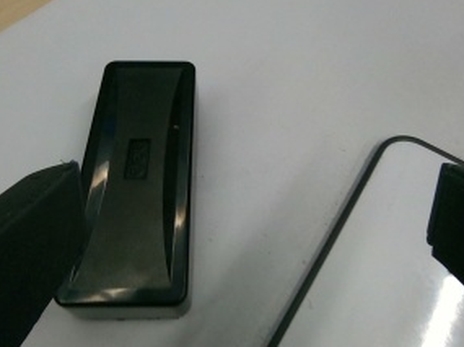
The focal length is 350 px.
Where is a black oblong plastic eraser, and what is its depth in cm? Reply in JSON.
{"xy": [137, 193], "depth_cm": 15.2}
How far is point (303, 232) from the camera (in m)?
0.171
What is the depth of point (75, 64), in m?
0.229
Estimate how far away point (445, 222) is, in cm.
8.1
